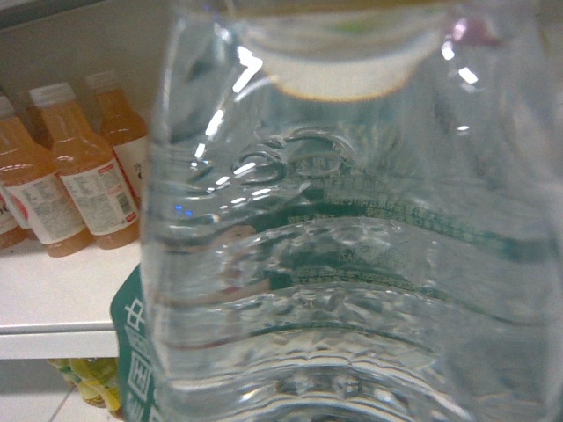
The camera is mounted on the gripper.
Need to know how long the bottle seen at (91, 175) is before moving on. I need it in inches. 7.8 inches
How far away from the viewer does the bottle seen at (91, 175) sit, in inches? 15.6 inches
